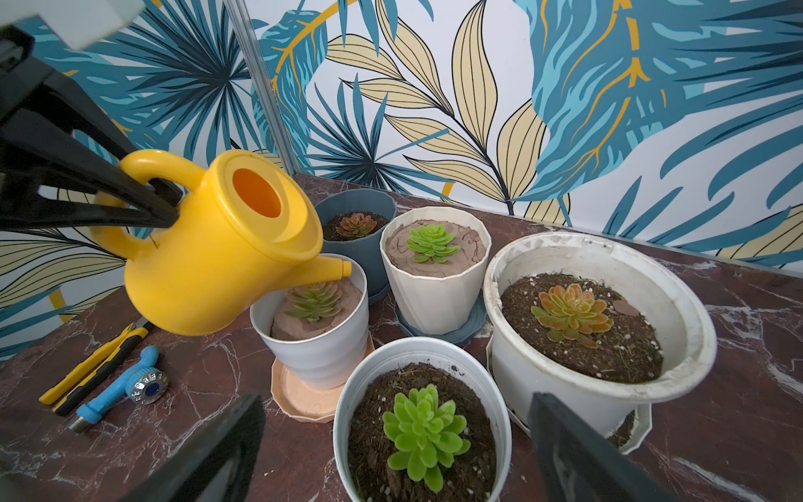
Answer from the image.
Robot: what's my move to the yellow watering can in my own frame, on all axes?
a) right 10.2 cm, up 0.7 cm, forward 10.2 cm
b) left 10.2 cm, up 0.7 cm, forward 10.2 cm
b)
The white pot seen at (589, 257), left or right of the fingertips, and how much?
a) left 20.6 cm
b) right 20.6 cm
b)
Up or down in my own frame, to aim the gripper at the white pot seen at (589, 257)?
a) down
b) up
a)
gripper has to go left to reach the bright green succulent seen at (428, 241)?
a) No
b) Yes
a)
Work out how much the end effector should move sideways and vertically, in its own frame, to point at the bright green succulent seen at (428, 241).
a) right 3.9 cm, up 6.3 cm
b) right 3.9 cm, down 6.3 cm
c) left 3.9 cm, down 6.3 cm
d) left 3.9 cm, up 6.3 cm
b)
